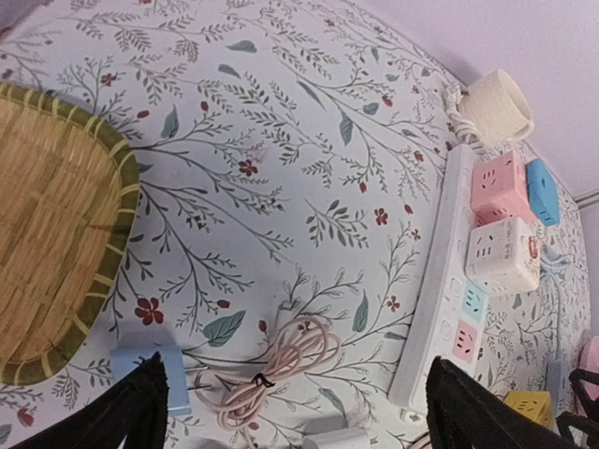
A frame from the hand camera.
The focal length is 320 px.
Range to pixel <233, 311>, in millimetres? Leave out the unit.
204
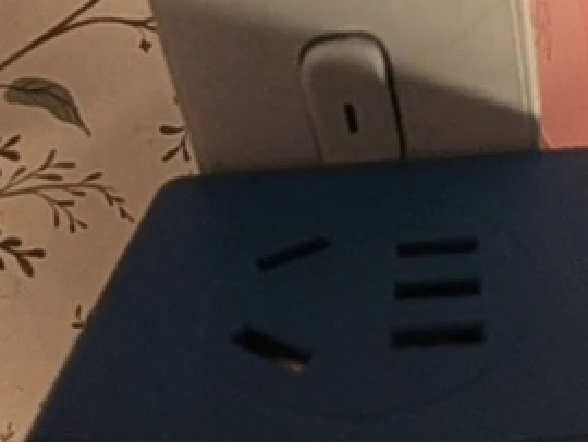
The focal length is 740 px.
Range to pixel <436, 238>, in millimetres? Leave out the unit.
72
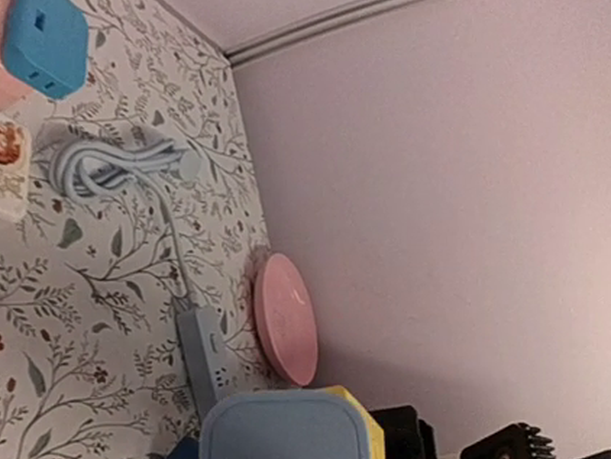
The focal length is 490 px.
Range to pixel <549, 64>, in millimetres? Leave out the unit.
733
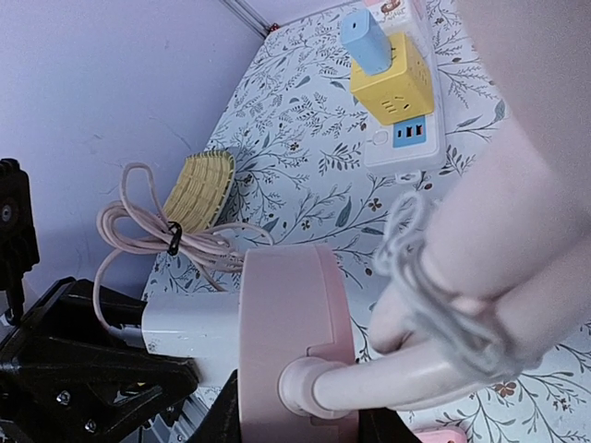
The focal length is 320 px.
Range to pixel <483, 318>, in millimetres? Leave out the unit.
48
